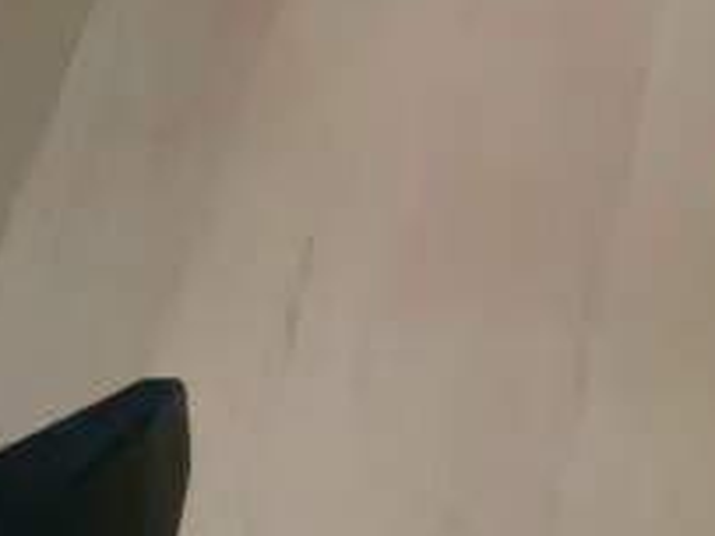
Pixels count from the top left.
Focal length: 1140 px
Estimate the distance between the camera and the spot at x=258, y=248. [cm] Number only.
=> 25.9
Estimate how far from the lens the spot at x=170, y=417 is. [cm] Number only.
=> 10.4
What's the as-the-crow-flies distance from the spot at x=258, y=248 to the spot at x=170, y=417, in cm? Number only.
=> 15.6
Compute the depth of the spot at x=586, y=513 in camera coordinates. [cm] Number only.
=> 22.6
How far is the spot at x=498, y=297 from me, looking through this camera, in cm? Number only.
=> 24.4
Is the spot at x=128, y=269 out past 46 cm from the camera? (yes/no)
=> no
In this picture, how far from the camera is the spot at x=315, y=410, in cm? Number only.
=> 24.4
